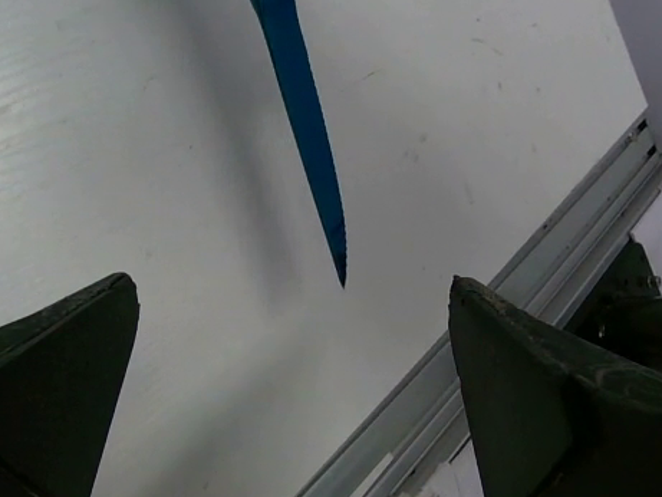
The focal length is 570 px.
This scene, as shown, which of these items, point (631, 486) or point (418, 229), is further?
point (418, 229)

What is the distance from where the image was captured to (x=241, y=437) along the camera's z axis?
10.05 inches

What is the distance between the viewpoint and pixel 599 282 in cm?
45.4

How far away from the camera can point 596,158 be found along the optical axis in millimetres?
491

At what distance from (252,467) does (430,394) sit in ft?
0.404

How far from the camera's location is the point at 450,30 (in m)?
0.379

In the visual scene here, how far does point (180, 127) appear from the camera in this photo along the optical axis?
0.249 metres

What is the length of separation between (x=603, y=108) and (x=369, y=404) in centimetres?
37.0

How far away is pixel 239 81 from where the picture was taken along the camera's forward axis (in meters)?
0.271

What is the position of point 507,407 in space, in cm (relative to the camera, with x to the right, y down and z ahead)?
(3.2, 2.9, 10.6)

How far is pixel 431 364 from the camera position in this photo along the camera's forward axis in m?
0.339

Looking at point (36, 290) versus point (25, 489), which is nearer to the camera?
point (25, 489)

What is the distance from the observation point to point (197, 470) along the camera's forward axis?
241mm

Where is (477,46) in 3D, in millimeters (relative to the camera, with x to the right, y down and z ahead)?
(104, -143, 396)

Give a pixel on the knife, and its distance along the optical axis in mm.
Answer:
(295, 89), 201 mm

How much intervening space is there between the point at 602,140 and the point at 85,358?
19.59 inches

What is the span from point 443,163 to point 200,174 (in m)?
0.170

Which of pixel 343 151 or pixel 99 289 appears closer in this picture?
pixel 99 289
